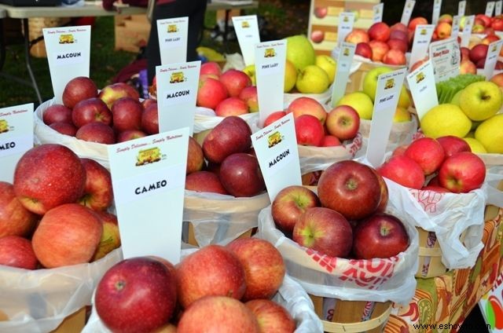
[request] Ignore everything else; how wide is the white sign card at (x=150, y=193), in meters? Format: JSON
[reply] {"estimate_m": 0.083}
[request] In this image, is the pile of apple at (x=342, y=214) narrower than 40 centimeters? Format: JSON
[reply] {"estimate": true}
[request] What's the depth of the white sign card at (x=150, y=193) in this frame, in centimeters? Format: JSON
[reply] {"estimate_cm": 92.5}
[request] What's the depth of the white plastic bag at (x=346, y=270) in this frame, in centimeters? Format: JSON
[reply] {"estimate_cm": 95.6}
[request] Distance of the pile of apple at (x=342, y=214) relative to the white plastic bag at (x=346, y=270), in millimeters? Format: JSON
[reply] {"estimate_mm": 127}
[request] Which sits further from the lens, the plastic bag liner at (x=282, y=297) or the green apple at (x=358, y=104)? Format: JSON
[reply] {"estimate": "green apple"}
